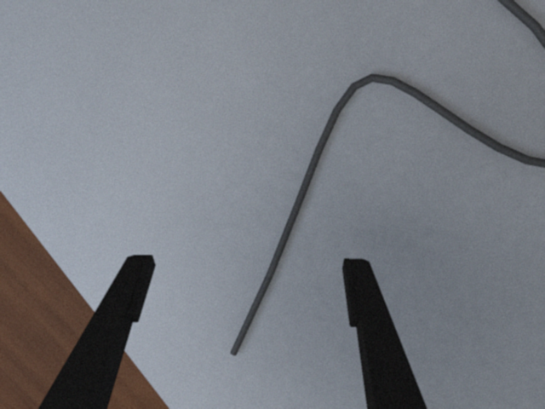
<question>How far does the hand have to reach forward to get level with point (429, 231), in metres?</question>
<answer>Approximately 0.057 metres</answer>
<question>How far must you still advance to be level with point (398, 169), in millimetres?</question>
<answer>Approximately 76 millimetres</answer>
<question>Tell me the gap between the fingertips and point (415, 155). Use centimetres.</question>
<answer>Approximately 11.1 centimetres</answer>
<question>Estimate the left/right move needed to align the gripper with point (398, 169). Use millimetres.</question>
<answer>Right 68 millimetres</answer>
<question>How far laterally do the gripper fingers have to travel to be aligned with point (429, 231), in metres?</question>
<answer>Right 0.085 metres</answer>
